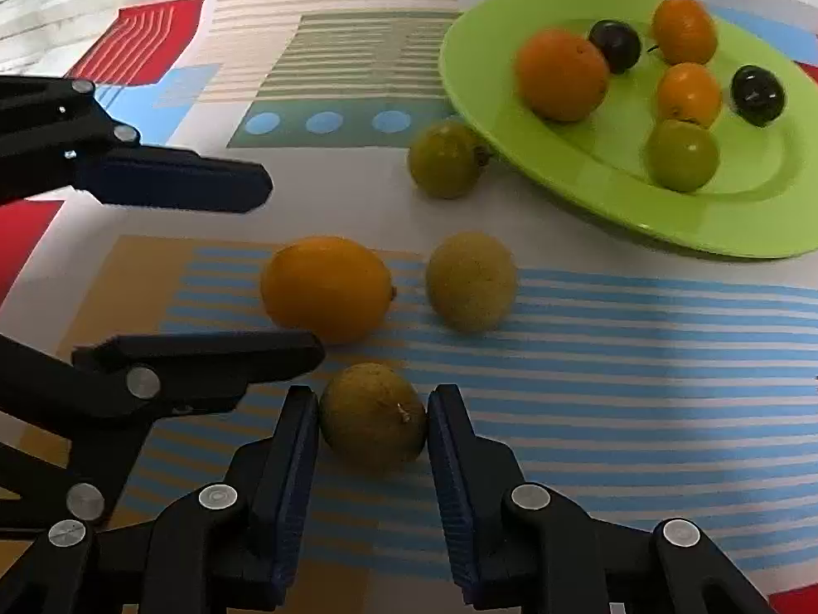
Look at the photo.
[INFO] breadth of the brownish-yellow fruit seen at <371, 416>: 2.4 cm.
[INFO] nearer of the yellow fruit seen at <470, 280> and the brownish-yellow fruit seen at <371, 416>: The brownish-yellow fruit.
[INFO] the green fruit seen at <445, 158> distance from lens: 17.5 cm.
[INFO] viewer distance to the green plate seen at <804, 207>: 14.8 cm.
